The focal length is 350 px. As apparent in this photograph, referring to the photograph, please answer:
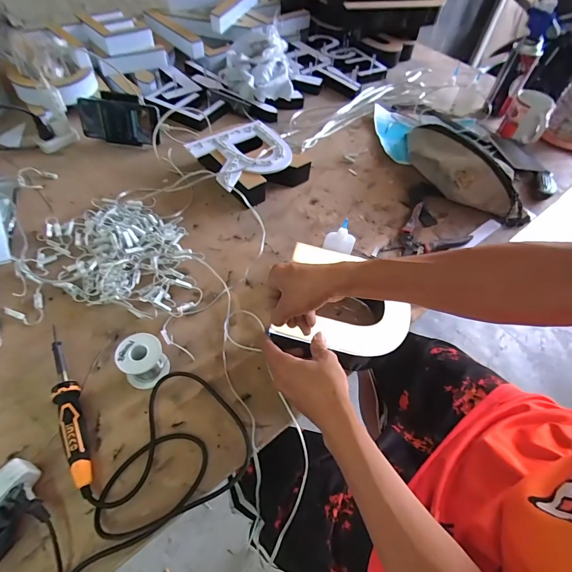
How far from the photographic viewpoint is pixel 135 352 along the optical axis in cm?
43.2

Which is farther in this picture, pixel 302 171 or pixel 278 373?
pixel 302 171

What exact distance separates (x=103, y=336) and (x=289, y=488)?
0.324 m

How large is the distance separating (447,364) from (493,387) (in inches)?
2.66

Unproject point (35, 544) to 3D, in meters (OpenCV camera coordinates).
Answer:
(-0.256, 0.265, 0.354)

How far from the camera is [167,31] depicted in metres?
0.969

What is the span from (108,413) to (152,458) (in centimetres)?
8.7

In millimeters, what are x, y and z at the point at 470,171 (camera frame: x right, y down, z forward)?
(354, -220, 663)

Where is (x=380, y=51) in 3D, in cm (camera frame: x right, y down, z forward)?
(28.4, -70.0, 103.3)

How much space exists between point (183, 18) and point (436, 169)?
0.866 metres

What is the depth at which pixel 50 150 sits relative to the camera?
73.0 cm

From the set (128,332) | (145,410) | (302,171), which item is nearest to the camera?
(145,410)

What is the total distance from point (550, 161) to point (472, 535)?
2.872ft

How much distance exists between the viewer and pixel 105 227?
1.899 ft

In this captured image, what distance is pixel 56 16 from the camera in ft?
5.078

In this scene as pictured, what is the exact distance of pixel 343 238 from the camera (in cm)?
55.1

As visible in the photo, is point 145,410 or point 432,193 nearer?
point 145,410

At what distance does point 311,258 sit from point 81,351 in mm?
356

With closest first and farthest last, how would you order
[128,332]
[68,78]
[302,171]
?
[128,332]
[302,171]
[68,78]

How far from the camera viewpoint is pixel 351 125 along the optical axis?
0.852 meters

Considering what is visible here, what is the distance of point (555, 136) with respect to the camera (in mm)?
883

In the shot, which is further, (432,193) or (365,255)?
(432,193)

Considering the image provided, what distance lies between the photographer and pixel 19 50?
2.456ft
